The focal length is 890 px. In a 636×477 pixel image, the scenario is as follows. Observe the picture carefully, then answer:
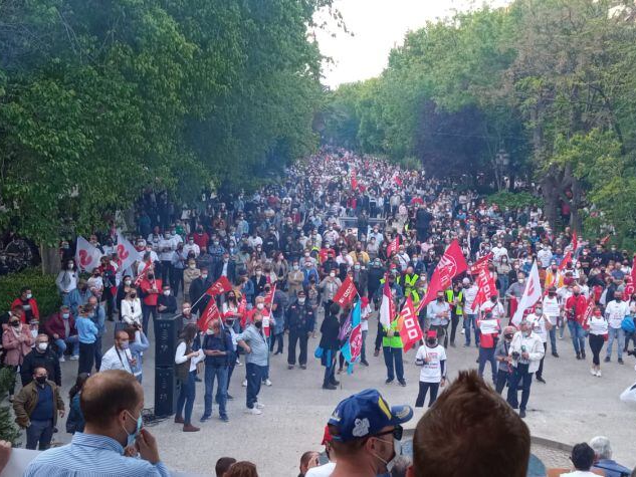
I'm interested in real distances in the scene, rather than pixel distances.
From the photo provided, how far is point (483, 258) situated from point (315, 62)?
35.5 feet

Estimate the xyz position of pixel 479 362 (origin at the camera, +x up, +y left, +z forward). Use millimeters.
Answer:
(-2190, -2863, 15603)

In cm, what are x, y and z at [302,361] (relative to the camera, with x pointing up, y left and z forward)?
(-242, 29, 1769)

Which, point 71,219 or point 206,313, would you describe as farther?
point 71,219

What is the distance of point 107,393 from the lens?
324 centimetres

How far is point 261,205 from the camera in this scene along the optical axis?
42407mm

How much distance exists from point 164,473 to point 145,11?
578 inches

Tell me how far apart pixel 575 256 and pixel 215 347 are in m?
15.8

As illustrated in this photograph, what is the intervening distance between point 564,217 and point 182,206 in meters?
19.5

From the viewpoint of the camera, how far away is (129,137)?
17.4m

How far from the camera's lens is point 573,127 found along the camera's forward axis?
35169 mm

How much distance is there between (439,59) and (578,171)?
86.8 ft

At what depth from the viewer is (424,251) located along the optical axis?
87.6 ft

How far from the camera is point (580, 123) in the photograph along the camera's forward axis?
35.5 metres

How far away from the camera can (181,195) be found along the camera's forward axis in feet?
91.3

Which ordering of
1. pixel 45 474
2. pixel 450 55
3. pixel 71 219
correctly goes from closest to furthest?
pixel 45 474 < pixel 71 219 < pixel 450 55

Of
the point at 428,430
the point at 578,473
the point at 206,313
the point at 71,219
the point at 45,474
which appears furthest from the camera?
the point at 71,219

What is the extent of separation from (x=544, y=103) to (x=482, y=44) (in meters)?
6.89

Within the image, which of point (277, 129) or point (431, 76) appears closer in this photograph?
point (277, 129)

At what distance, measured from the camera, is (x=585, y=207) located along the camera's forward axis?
3865 cm

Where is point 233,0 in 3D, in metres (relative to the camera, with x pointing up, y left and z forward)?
(5.19, 1.82, 19.60)

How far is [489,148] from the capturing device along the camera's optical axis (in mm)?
51242
